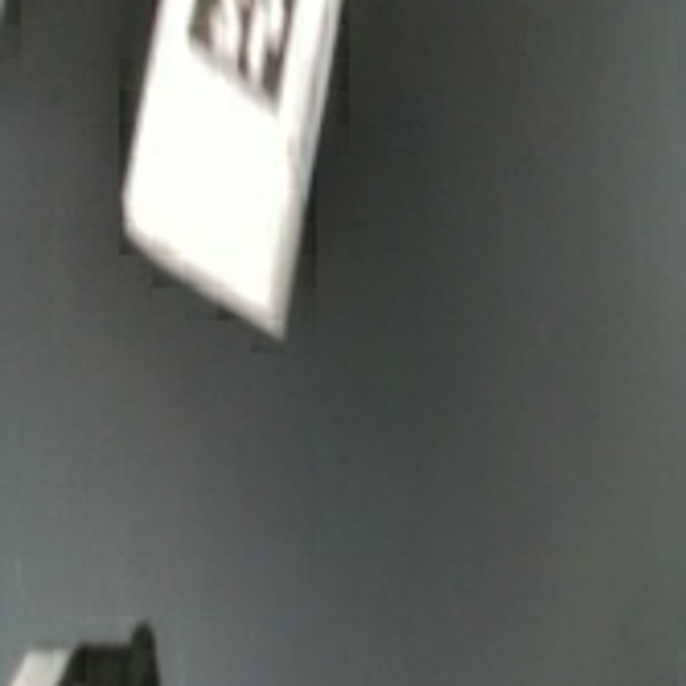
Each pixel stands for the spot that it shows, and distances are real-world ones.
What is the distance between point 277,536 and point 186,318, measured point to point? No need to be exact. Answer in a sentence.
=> Point 277,536 and point 186,318 are 4 centimeters apart.
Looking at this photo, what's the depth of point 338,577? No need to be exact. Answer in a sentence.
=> The camera is separated from point 338,577 by 18 centimeters.
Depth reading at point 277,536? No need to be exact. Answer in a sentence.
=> In this image, the depth of point 277,536 is roughly 18 centimeters.
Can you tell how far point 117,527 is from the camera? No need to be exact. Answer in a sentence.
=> The camera depth at point 117,527 is 18 centimeters.
